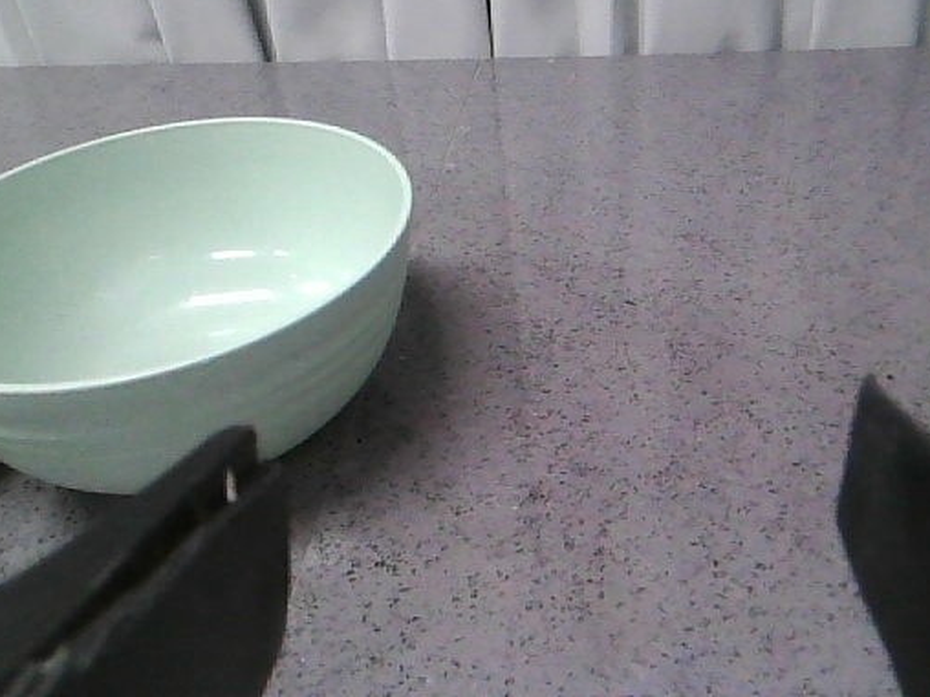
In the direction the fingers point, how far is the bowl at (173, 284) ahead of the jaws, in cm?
30.9 centimeters
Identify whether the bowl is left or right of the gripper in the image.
Left
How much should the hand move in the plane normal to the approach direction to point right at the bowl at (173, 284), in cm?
18.5 centimeters left; 10.7 centimeters down
